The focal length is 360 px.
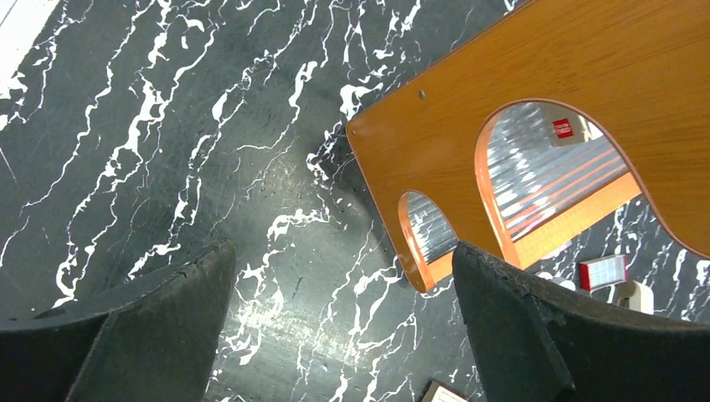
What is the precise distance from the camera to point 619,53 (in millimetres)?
125

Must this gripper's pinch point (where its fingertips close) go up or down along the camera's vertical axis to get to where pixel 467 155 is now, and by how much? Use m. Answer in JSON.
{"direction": "up", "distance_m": 0.047}

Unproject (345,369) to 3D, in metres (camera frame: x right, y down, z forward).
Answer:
(-0.003, 0.173, 0.378)

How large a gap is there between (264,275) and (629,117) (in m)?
0.306

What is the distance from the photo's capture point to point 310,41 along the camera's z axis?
0.364 m

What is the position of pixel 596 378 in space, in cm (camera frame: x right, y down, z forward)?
(4.4, 3.1, 6.3)

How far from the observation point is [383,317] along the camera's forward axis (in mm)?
391

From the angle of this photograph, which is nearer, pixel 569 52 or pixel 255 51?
pixel 569 52

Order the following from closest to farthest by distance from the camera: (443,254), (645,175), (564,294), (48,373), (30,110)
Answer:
(48,373) → (564,294) → (645,175) → (30,110) → (443,254)

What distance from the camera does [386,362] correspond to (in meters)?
0.392

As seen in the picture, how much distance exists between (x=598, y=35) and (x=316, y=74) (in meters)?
0.276

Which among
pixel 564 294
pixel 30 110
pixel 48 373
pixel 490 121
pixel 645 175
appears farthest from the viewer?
pixel 30 110

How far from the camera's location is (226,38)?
0.340 m

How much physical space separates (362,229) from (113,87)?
264 mm

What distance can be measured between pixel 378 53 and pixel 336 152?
0.118 m

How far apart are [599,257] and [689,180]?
0.435m

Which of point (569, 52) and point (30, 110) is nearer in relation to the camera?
point (569, 52)

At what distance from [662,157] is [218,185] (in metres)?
0.315

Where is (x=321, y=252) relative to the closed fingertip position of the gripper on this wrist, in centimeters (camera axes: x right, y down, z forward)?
(-2.5, 3.1, 22.0)

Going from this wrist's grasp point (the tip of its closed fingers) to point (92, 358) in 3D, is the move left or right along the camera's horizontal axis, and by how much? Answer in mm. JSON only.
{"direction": "left", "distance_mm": 45}

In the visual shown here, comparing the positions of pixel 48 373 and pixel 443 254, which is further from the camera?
pixel 443 254

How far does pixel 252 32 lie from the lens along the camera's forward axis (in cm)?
34.7

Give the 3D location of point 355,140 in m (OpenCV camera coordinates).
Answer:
(0.007, -0.062, 0.349)

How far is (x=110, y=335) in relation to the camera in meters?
0.071

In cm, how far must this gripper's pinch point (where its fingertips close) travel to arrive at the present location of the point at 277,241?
21.8

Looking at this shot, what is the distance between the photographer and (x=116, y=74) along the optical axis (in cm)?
31.2

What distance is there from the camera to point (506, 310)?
0.098 meters
